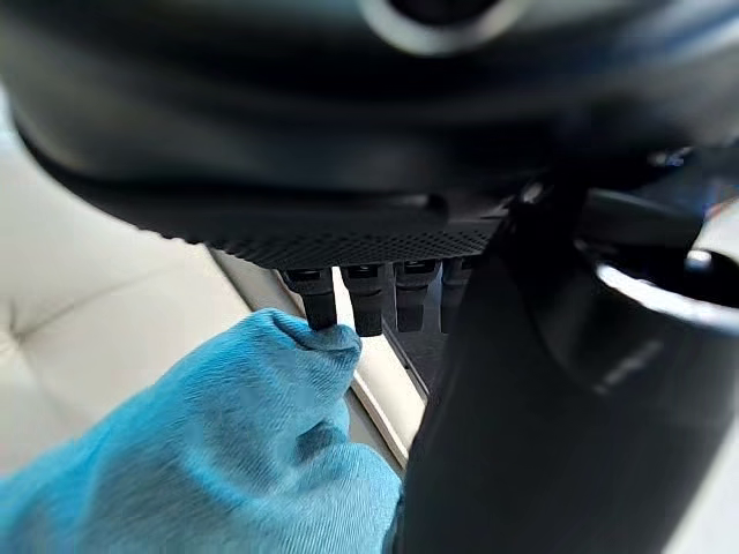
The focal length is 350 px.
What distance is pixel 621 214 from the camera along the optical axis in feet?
0.180

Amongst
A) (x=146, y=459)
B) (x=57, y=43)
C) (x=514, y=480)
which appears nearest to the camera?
(x=57, y=43)

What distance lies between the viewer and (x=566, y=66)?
46mm

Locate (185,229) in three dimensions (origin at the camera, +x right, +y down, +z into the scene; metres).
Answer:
(-0.039, -0.012, 0.068)

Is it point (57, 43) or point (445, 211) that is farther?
point (445, 211)

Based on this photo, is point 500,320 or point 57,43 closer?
point 57,43

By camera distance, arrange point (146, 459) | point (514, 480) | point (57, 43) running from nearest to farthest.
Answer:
1. point (57, 43)
2. point (514, 480)
3. point (146, 459)

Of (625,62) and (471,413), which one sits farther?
(471,413)

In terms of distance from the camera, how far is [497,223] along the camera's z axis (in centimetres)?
6.9

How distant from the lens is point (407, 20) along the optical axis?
4.2 centimetres

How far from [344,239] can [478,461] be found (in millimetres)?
52

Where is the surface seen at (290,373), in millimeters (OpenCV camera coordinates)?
(-33, 28, 120)

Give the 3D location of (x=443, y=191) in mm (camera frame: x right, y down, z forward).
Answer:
(10, -18, 62)

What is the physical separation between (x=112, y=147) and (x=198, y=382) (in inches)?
2.92

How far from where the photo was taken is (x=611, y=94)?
0.049 metres

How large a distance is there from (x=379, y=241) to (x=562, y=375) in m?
0.044

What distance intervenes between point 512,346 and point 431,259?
3.9cm

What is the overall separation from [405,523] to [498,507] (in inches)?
1.09

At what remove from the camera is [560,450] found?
0.058 metres

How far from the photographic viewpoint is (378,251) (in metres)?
0.082

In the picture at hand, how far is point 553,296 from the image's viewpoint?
0.056m

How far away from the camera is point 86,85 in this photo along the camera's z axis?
4.6 cm
